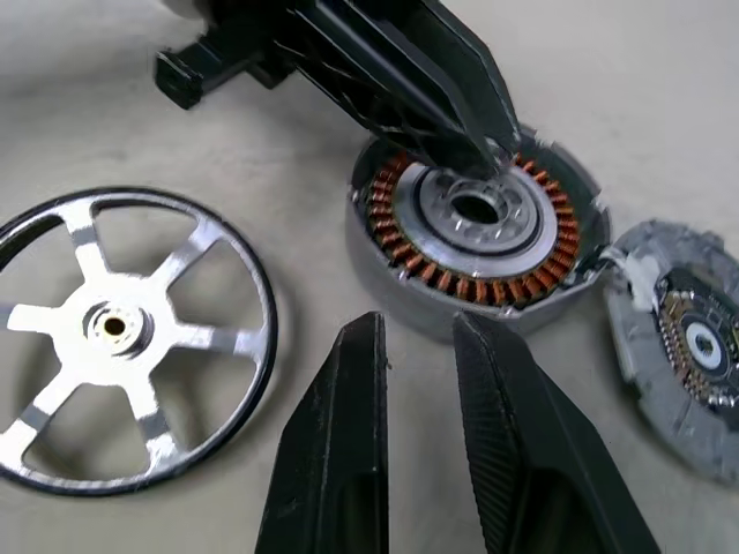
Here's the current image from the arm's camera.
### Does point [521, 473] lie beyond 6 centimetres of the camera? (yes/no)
no

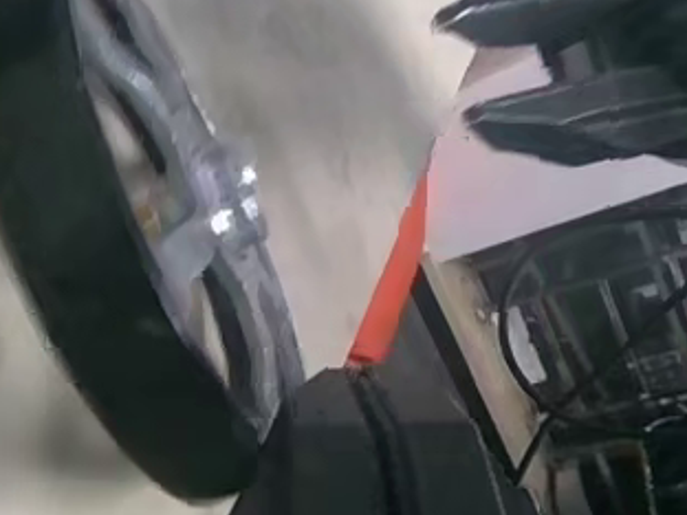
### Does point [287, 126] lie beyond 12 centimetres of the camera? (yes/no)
yes

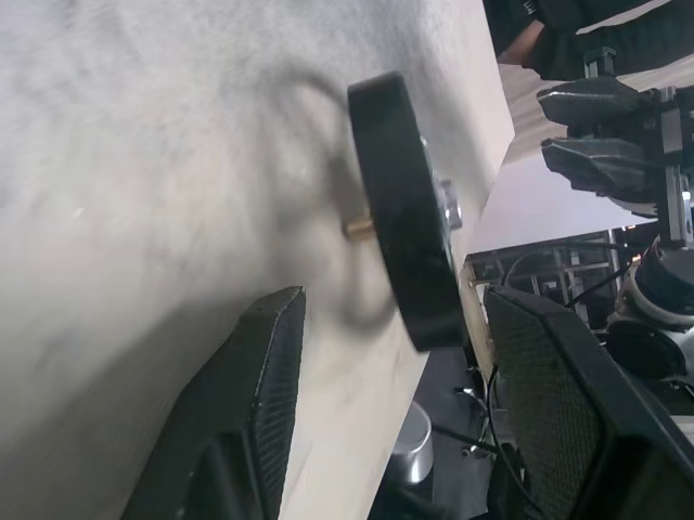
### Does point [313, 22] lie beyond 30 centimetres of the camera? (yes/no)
no

